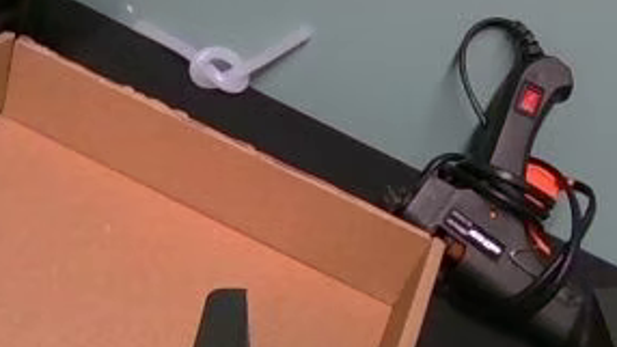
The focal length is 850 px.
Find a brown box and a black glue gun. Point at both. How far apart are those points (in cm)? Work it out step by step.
Brown box: at (14, 229), depth ≈ 31.3 cm
Black glue gun: at (484, 199), depth ≈ 35.9 cm
Difference across the image ≈ 17.9 cm
Depth difference = 35.9 - 31.3 = 4.6 cm
Straight-line distance = sqrt(difference across the image^2 + depth difference^2) = sqrt(17.9^2 + 4.6^2) = 18.5 cm
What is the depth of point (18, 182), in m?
0.334
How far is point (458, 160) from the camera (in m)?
0.376
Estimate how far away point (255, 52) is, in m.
0.449
